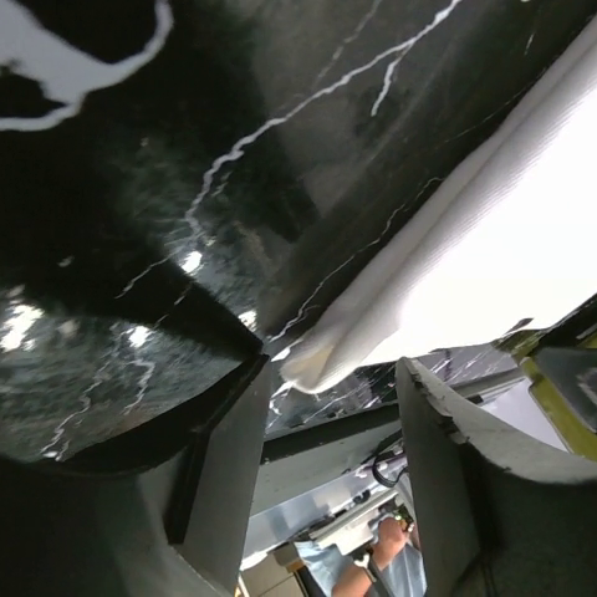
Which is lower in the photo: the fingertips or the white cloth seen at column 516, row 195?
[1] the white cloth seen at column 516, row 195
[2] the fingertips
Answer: [2] the fingertips
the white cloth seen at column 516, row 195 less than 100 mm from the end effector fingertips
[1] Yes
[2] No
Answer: [1] Yes
